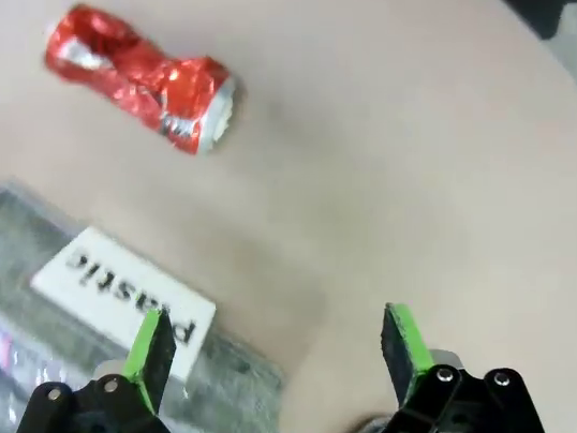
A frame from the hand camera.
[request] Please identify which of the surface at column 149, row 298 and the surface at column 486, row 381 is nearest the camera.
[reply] The surface at column 486, row 381.
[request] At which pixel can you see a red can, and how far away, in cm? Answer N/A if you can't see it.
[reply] column 138, row 77, 21 centimeters
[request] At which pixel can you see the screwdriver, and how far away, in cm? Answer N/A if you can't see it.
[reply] N/A
